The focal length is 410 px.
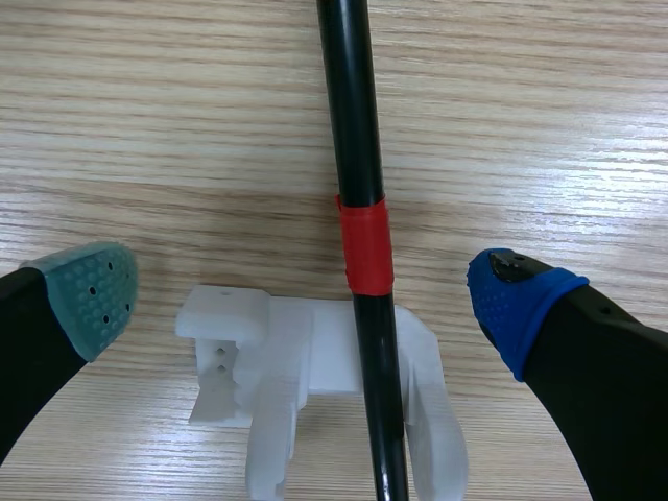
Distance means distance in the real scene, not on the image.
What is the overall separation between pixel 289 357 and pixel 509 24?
121 millimetres

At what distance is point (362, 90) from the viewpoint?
9.1 cm

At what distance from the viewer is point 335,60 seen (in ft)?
0.295

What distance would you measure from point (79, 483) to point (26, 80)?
18.9cm

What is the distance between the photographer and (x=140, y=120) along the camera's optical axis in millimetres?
128

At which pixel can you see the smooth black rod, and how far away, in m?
(355, 136), 0.095 m

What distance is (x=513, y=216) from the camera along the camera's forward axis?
144 millimetres

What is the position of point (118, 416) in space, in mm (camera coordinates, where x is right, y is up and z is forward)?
(-100, -76, 182)

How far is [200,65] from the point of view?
121 millimetres

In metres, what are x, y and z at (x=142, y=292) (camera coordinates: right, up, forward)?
(-0.075, -0.017, 0.154)

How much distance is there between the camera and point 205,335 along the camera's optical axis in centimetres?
13.5

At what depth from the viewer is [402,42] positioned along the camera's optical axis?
0.392 feet

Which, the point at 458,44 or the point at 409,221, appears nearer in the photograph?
the point at 458,44

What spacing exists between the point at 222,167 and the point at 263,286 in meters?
0.047

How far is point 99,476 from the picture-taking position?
0.653 ft

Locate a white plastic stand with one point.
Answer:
(282,355)

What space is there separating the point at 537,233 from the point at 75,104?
160 mm

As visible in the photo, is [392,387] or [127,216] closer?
[392,387]

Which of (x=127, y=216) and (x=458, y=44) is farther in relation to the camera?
(x=127, y=216)
